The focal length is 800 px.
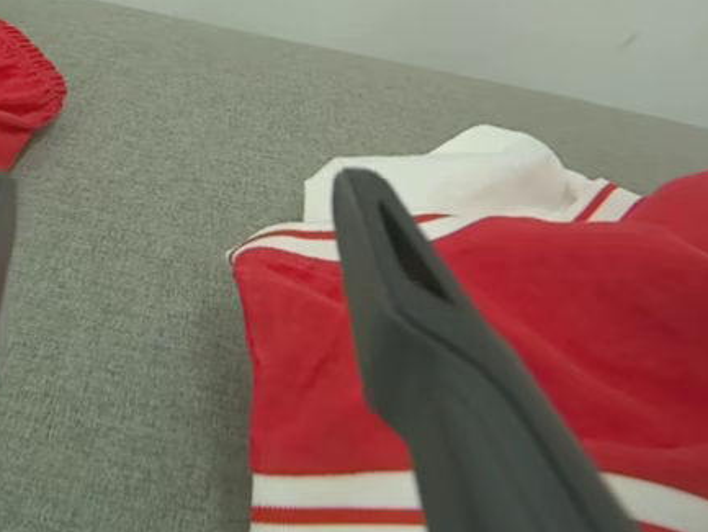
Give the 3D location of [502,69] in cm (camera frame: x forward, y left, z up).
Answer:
(64.5, -11.5, 15.3)

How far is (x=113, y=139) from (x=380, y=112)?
13.9 cm

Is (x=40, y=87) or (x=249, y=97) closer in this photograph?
(x=40, y=87)

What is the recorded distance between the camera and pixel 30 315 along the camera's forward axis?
224 millimetres

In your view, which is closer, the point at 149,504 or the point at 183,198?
the point at 149,504

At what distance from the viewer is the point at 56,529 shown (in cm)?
18.8

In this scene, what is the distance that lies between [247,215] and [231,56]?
0.148 m

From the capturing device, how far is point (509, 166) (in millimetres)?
294

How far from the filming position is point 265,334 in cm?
19.8

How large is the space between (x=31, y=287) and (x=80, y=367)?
33 millimetres

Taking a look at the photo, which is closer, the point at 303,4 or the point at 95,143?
the point at 95,143

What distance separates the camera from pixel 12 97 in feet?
0.870

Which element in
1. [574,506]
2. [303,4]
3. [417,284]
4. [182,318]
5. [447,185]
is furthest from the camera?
[303,4]

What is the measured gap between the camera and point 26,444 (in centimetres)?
19.9

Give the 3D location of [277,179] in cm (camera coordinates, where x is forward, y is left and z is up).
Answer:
(30.8, 2.9, 3.2)

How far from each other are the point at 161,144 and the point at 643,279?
0.171 metres

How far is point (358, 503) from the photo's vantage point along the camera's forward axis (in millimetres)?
191

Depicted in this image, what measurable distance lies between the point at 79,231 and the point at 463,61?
0.447 metres

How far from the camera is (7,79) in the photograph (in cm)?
27.4

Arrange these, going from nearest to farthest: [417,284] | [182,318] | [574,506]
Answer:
[574,506] < [417,284] < [182,318]

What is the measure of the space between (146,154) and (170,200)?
1.14 inches

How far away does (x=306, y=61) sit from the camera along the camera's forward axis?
1.372 ft

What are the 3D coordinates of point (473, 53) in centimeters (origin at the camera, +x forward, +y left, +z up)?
(63.4, -9.2, 16.4)
